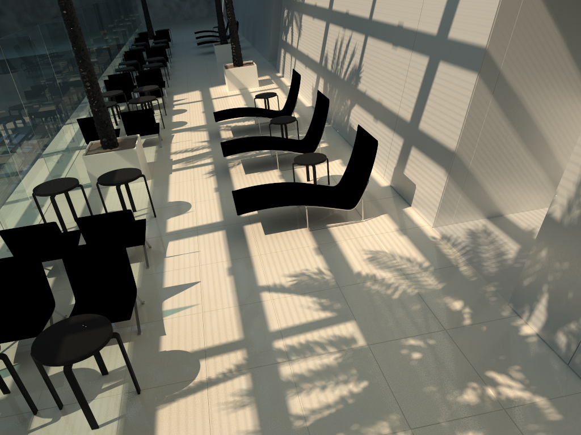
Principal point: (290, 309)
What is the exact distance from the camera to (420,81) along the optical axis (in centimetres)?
725

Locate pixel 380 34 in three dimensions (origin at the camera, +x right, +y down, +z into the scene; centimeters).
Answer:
(159, -482, 866)

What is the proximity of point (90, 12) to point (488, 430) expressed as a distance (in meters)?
16.9

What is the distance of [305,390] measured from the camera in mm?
4570

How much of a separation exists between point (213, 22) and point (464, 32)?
35701mm

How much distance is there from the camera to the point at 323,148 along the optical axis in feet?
33.6

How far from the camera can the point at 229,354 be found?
5101mm

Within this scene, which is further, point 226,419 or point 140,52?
point 140,52

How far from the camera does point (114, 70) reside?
16145mm

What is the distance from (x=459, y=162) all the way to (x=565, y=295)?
8.67 feet

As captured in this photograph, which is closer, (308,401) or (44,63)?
(308,401)

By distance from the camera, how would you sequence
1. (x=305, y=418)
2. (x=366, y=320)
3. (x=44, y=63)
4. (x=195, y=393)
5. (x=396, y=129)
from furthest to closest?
(x=44, y=63)
(x=396, y=129)
(x=366, y=320)
(x=195, y=393)
(x=305, y=418)

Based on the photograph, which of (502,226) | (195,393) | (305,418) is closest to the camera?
(305,418)

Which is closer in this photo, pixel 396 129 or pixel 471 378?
pixel 471 378

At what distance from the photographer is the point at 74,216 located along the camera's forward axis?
8.30 m

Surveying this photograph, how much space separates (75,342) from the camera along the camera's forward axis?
4.23 meters

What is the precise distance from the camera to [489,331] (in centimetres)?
500

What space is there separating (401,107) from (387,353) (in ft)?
15.7

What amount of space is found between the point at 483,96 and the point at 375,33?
386 centimetres

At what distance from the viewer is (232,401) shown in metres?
4.55

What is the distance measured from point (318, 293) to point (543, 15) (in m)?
4.06

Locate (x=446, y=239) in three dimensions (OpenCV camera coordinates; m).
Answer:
(2.08, -0.93, 6.61)

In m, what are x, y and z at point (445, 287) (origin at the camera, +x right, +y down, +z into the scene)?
(1.79, -0.25, 5.70)
